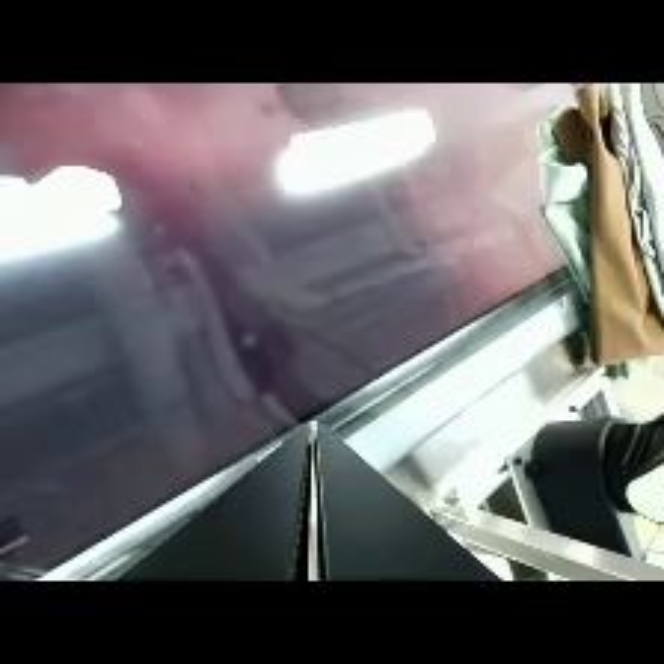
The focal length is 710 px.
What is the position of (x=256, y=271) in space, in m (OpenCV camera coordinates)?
(-0.040, -0.055, 0.542)

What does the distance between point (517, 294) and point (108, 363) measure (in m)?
0.495

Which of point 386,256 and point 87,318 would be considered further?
point 386,256

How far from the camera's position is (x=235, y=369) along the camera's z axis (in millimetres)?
517

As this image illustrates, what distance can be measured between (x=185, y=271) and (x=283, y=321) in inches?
3.65

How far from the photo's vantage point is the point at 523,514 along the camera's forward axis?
0.681 meters

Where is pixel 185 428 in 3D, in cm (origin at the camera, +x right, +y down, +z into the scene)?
(-8.4, 5.7, 48.2)

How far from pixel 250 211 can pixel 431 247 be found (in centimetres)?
22.2

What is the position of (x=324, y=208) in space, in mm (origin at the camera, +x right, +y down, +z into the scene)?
(13, -114, 602)

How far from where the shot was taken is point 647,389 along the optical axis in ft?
3.037

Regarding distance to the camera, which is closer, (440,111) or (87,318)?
(87,318)

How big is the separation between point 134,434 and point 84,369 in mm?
53

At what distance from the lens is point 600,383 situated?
0.834 m

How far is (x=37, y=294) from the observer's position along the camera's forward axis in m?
0.424

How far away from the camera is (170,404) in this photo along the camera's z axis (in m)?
0.476

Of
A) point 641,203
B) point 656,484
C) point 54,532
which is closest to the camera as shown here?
point 54,532

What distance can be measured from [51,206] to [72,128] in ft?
0.183

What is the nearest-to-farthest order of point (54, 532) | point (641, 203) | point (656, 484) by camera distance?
point (54, 532), point (656, 484), point (641, 203)

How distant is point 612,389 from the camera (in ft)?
2.800

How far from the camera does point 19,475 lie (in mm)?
404

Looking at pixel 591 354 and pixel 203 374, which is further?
pixel 591 354

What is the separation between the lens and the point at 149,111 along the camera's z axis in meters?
0.496

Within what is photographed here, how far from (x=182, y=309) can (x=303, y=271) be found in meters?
0.123
